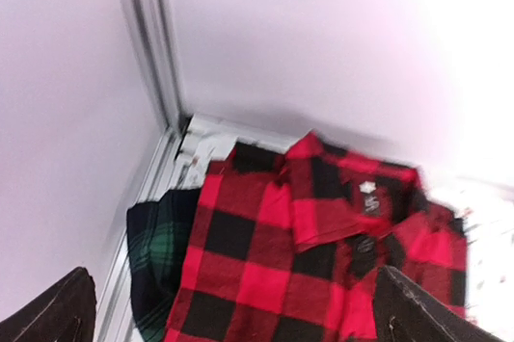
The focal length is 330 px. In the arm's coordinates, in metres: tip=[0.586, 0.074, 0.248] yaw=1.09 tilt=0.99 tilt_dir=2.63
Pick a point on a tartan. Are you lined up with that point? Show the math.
Tartan: pixel (160, 224)
Going straight down, the gripper lands at: (227, 298)
Gap right in the image ≈ -0.061 m
Gap up in the image ≈ 0.067 m
Image right, in the arm's axes = (cos(yaw), sin(yaw)) = (cos(1.09), sin(1.09)) = (0.462, 0.887)
Image up, in the arm's axes = (-sin(yaw), cos(yaw)) = (-0.887, 0.462)
Move = gap right × image right + gap up × image up = -0.061 × (0.462, 0.887) + 0.067 × (-0.887, 0.462) = (-0.088, -0.023) m
Goal = tip + move = (0.586, 0.074) + (-0.088, -0.023) = (0.498, 0.051) m
Distance to move = √((-0.088)² + (-0.023)²) = 0.091 m
Lined up (within 0.02 m)? 0.091 ≥ 0.02, so no
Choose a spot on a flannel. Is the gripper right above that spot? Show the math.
Flannel: pixel (297, 228)
Going straight down, the gripper lands at: (227, 298)
Gap right in the image ≈ 0.056 m
Gap up in the image ≈ 0.055 m
Image right, in the arm's axes = (cos(yaw), sin(yaw)) = (cos(1.09), sin(1.09)) = (0.462, 0.887)
Image up, in the arm's axes = (-sin(yaw), cos(yaw)) = (-0.887, 0.462)
Move = gap right × image right + gap up × image up = 0.056 × (0.462, 0.887) + 0.055 × (-0.887, 0.462) = (-0.023, 0.075) m
Goal = tip + move = (0.586, 0.074) + (-0.023, 0.075) = (0.563, 0.149) m
Distance to move = √((-0.023)² + 0.075²) = 0.078 m
Lined up (within 0.02 m)? 0.078 ≥ 0.02, so no
